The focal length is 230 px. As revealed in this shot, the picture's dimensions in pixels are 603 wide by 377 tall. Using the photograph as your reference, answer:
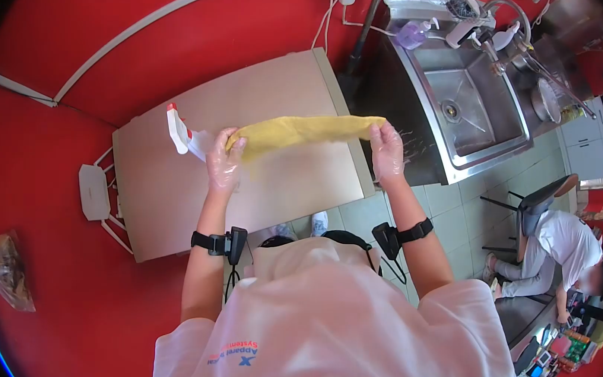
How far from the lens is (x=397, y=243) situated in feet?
1.24

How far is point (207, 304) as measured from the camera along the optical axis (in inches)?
12.09

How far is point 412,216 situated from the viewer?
14.21 inches

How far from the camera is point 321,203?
2.092ft

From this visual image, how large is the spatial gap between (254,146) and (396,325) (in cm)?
37.8

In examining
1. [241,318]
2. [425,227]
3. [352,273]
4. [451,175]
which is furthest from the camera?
[451,175]

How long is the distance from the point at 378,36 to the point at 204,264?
0.90m

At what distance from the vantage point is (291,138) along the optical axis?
0.42 meters

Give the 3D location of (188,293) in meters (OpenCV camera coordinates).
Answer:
(-0.188, 0.172, 0.316)

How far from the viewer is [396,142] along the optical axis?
357mm

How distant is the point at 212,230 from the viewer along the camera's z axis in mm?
359

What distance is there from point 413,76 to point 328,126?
459mm

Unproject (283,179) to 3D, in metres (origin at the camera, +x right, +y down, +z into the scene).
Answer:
(-0.051, -0.026, 0.663)

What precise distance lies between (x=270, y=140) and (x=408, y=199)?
27.1 centimetres

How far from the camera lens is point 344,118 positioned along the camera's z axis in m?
0.35

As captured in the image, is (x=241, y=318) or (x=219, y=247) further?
(x=219, y=247)

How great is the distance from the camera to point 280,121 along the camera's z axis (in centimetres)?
35.6

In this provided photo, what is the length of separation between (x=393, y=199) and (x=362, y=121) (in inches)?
5.69

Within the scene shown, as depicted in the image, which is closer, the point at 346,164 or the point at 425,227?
the point at 425,227

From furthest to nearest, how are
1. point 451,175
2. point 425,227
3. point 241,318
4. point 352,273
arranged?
1. point 451,175
2. point 425,227
3. point 352,273
4. point 241,318

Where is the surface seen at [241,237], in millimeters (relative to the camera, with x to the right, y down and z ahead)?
(-110, 90, 406)

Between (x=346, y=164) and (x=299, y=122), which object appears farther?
(x=346, y=164)

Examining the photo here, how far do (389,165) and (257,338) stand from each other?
31.8 centimetres
